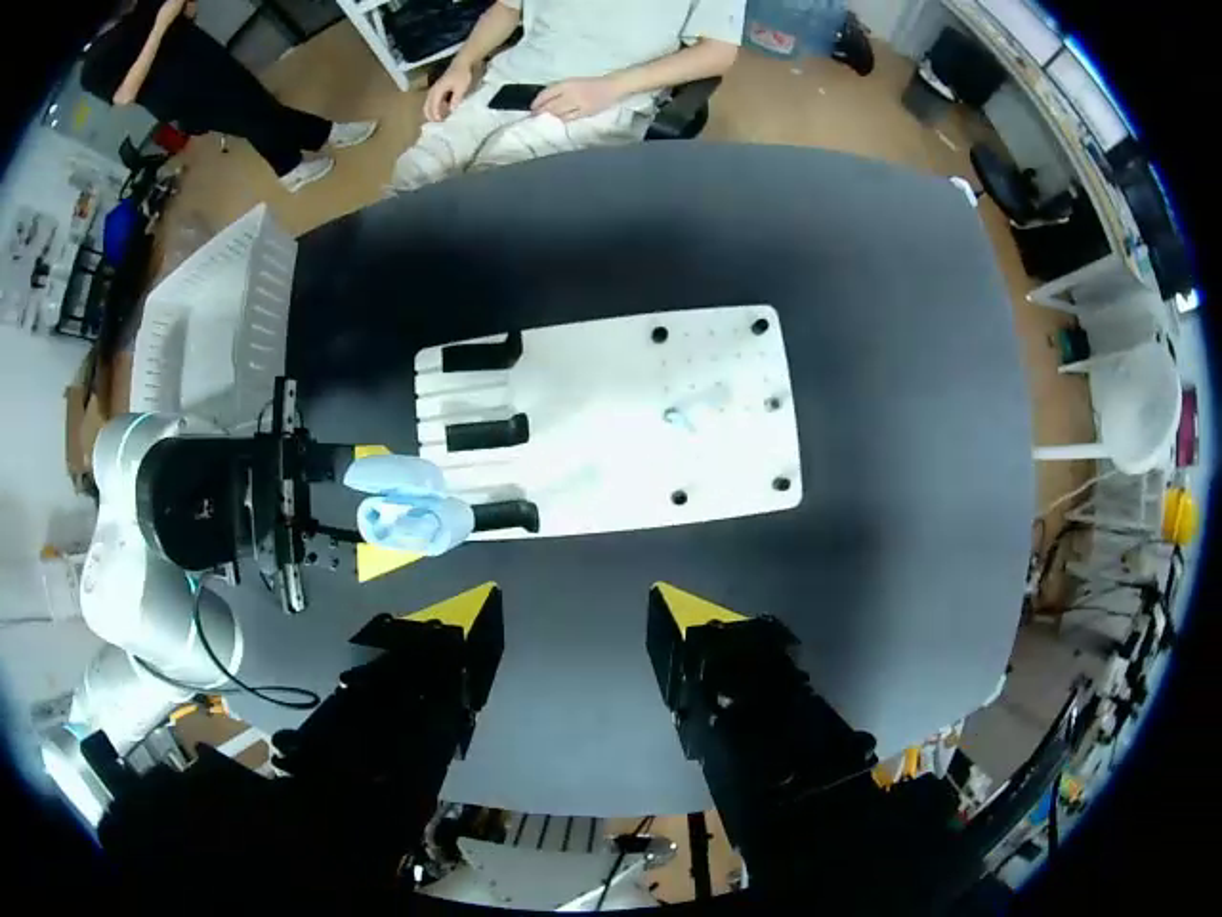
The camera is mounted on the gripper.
| the white board at column 655, row 434 span across (mm) | 157 |
